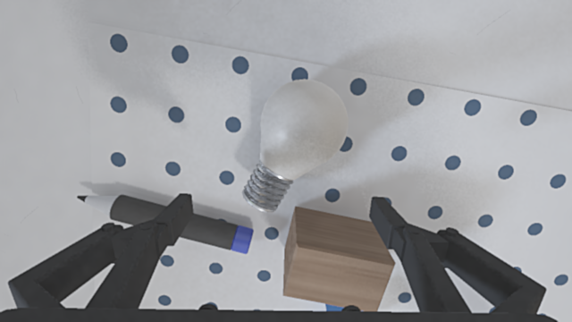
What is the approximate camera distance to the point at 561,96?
184mm

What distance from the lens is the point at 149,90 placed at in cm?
18.5

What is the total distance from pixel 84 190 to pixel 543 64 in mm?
331

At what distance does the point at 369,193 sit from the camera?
0.204m

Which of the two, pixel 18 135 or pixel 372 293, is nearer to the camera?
pixel 372 293

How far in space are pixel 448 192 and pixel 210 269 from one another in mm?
193

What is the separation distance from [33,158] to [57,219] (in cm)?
4.9

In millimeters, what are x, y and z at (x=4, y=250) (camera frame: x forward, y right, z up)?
(223, -227, -72)

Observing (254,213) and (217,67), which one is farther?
(254,213)

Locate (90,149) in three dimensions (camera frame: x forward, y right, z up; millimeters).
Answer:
(198, -140, 8)

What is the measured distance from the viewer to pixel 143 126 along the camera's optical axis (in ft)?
0.629

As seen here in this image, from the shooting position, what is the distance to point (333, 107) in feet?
0.472

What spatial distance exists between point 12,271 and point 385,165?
31.1cm

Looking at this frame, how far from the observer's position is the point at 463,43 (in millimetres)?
176

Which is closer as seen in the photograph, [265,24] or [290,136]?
[290,136]

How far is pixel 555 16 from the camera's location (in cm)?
17.1

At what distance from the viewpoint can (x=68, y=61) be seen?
0.182m

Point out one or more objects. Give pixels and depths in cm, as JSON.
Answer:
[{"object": "marker", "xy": [194, 230], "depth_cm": 19.3}, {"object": "bulb", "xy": [295, 139], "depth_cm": 14.2}, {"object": "block", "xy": [335, 260], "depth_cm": 15.9}]
